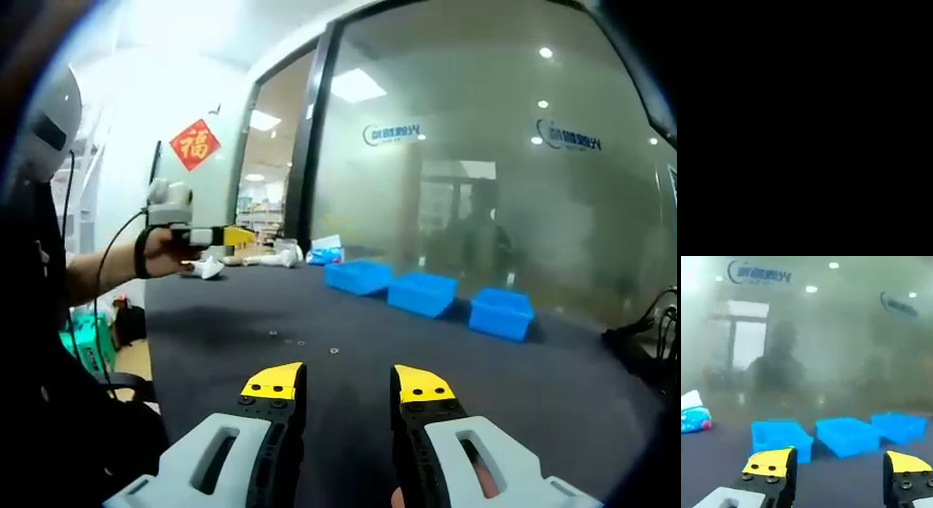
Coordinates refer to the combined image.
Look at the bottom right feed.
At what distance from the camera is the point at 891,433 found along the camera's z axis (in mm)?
456

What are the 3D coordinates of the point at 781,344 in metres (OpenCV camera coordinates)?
(-0.087, -0.123, 0.606)

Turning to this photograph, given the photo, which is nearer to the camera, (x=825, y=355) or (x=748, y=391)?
(x=748, y=391)

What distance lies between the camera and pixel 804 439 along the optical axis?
360 mm

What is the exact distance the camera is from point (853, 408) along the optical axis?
0.694m

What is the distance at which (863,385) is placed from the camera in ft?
2.296

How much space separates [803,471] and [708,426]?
330 millimetres

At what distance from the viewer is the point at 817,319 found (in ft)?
2.074

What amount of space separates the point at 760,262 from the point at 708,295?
0.719ft

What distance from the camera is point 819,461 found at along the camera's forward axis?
1.189 ft

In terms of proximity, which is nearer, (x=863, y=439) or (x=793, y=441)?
(x=793, y=441)

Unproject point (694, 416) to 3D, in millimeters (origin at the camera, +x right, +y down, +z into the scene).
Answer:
(-328, 99, 449)

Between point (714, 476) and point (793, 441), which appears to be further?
point (793, 441)

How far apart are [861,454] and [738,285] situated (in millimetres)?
638

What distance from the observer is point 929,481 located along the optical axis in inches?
2.29

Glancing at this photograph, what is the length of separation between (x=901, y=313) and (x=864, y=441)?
25.51 inches

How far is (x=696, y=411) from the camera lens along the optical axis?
0.460 metres
